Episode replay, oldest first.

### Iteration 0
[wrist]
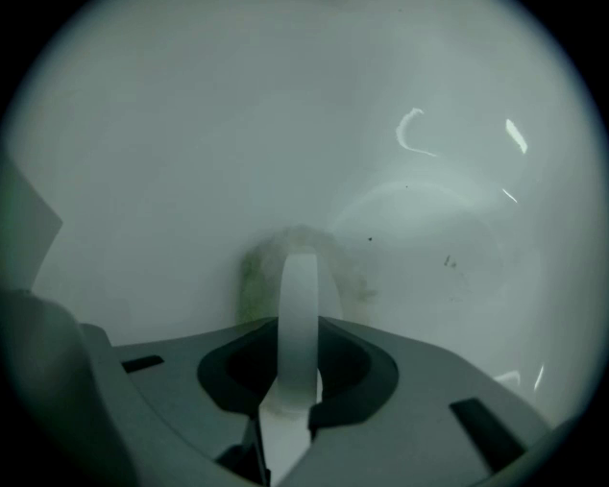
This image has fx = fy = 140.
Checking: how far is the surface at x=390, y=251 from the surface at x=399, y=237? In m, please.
0.022 meters

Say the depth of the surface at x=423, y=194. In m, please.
0.169 meters


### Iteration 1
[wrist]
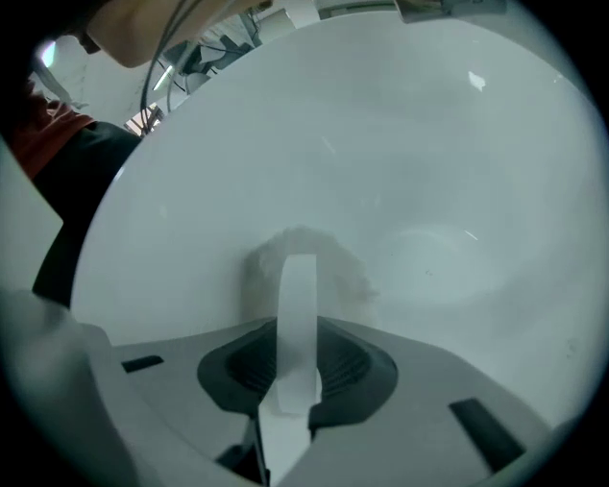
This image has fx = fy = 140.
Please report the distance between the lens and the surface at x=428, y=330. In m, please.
0.284 meters

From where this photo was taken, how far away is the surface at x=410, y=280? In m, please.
0.351 meters

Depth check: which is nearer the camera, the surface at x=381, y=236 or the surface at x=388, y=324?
the surface at x=388, y=324

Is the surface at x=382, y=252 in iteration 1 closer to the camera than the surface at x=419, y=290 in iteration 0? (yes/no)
no

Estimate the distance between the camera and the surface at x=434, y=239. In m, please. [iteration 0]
0.158 meters


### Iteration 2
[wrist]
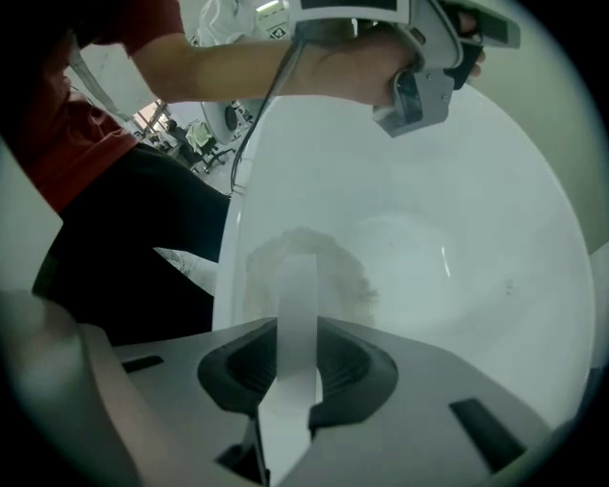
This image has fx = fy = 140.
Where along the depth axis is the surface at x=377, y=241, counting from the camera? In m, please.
0.581 meters

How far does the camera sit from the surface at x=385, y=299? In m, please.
0.486 meters

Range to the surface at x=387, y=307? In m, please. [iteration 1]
0.347 meters

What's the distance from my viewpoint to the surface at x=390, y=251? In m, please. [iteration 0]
0.162 meters

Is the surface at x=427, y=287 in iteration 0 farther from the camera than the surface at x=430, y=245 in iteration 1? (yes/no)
no

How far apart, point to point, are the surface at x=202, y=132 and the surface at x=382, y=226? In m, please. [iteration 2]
2.975 meters

